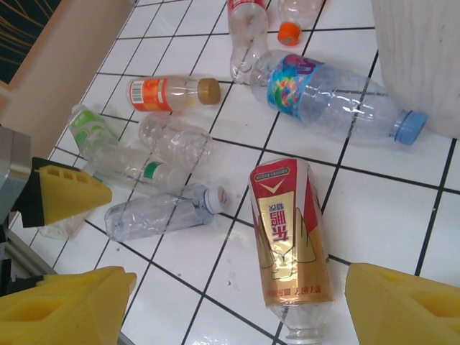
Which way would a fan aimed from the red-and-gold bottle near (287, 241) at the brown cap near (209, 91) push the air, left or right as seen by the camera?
left
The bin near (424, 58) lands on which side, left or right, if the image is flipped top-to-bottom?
right
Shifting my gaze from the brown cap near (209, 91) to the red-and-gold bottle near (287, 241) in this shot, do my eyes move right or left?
right
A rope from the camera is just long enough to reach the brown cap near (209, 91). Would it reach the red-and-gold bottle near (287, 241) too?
yes
